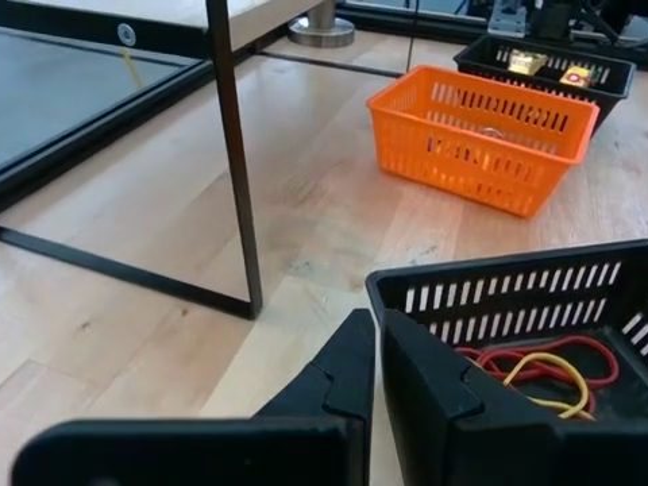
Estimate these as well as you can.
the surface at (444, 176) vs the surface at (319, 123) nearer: the surface at (444, 176)
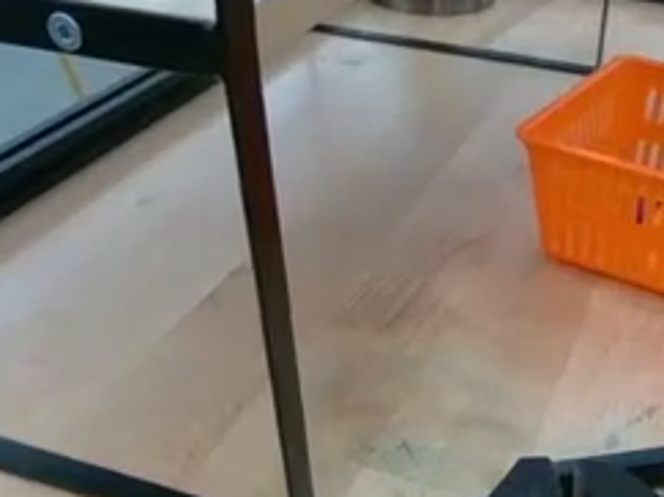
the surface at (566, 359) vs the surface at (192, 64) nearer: the surface at (192, 64)
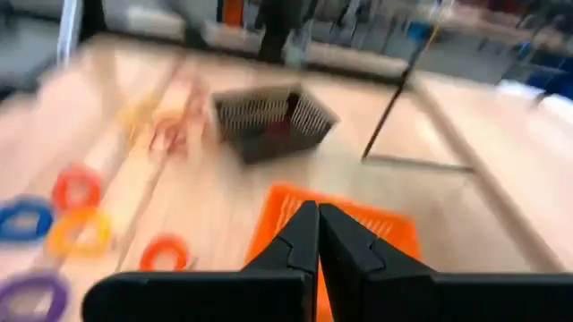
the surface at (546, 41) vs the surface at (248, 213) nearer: the surface at (248, 213)
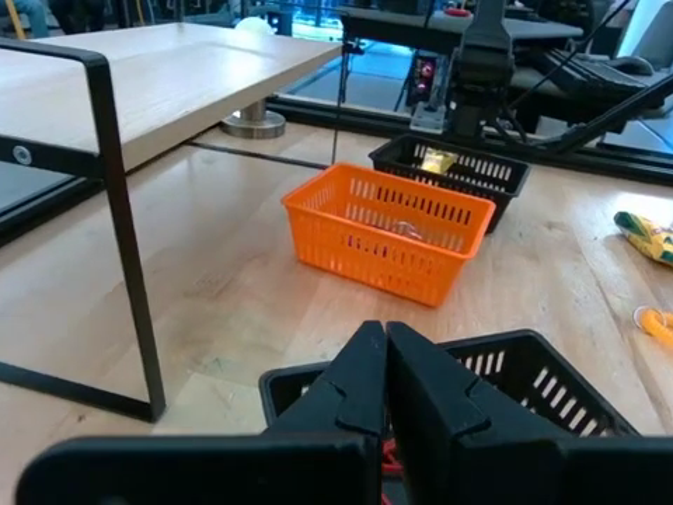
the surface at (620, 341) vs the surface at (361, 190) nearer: the surface at (620, 341)
